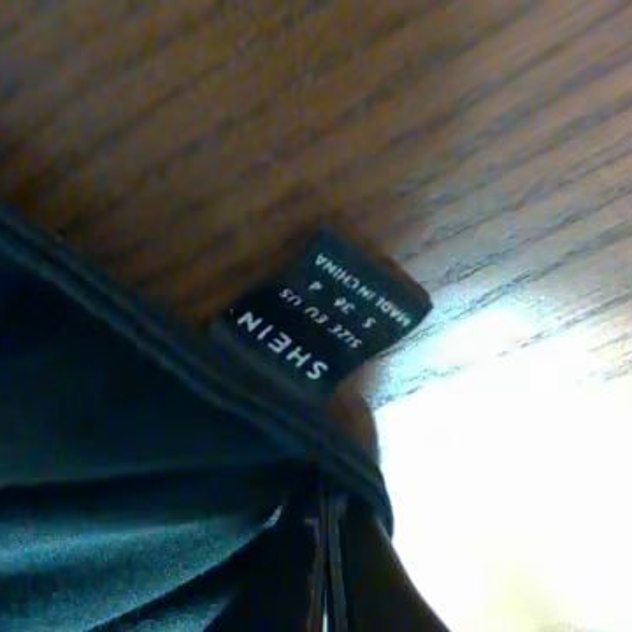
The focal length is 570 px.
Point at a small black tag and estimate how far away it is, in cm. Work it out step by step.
Location: (336, 308)
Edge pixels: (265, 364), (383, 266)
Apparent size = √((383 - 265)² + (364 - 266)²) = 153 px
Physical size ≈ 2.2 cm
Depth = focal length × physical size / apparent size = 570 × 2.2 / 153 = 8.2 cm
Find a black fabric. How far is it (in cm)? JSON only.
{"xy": [43, 462], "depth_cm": 8.7}
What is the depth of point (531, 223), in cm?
7.4
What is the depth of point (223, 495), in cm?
9.1
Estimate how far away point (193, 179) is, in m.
0.069
